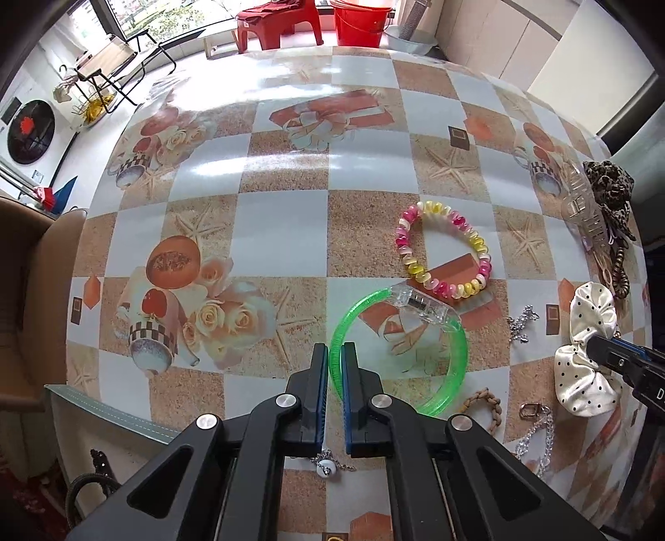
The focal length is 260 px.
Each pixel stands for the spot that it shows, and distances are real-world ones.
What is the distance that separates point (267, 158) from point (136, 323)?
16.4 centimetres

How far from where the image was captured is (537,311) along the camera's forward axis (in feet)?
0.52

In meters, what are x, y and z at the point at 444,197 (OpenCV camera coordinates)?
(0.083, -0.066, 0.174)

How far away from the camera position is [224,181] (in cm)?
17.4

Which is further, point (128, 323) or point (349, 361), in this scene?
point (128, 323)

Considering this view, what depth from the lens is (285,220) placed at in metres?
0.17

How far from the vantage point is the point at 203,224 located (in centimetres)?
16.7

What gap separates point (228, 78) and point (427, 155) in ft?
0.75

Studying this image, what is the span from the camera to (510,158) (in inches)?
7.25

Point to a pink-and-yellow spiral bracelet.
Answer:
(405, 246)

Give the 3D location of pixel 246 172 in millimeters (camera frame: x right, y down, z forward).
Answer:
(-68, -85, 175)

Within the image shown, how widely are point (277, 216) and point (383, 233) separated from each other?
0.240ft

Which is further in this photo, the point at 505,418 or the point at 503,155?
the point at 503,155

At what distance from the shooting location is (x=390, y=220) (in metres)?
0.17

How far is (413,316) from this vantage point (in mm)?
156

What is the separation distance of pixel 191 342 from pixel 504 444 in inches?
9.47

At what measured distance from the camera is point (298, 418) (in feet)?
0.24

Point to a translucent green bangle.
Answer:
(451, 366)

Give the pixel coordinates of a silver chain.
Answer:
(534, 443)

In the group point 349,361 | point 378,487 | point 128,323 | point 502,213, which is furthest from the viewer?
point 502,213
